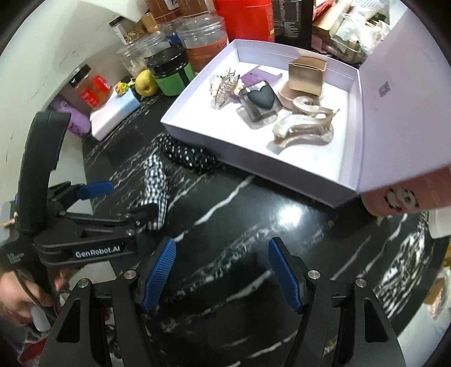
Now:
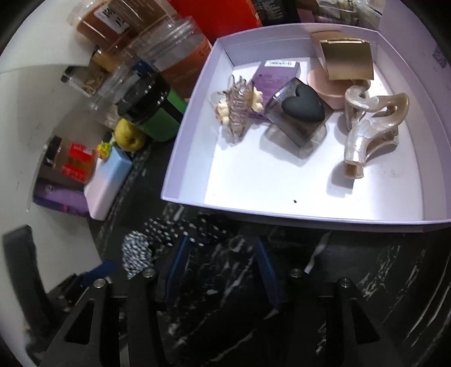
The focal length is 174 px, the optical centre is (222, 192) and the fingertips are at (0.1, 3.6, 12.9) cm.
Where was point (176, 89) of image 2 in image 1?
[192, 64]
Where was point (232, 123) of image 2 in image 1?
[218, 96]
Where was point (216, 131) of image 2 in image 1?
[206, 98]
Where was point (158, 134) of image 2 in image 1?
[167, 90]
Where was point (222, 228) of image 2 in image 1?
[187, 155]
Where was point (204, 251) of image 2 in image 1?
[170, 169]
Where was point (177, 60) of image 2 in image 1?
[201, 44]
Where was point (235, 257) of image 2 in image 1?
[189, 175]
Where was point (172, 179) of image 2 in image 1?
[170, 113]
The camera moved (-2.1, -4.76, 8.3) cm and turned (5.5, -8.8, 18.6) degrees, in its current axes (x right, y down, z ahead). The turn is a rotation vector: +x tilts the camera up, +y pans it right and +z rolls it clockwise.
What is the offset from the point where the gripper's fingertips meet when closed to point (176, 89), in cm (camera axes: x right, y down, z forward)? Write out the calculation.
In image 1: (192, 64)
Lens distortion: too large to triangulate
Depth by eye ≈ 19.0 cm
Right of the camera ≈ -6.0 cm
Down from the camera ≈ -13.3 cm
Offset = (right, down, depth) − fingertips = (-6.0, -13.3, 19.0) − (0.1, 3.6, 12.9) = (-6.1, -16.9, 6.1) cm
Between the fingers? no
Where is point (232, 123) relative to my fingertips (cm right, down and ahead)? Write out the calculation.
In image 1: (218, 96)
Lens distortion: too large to triangulate
Depth by eye ≈ 14.9 cm
Right of the camera ≈ 0.9 cm
Down from the camera ≈ -6.3 cm
Offset = (right, down, depth) − fingertips = (0.9, -6.3, 14.9) − (0.1, 3.6, 12.9) = (0.8, -9.9, 2.0) cm
Between the fingers? no
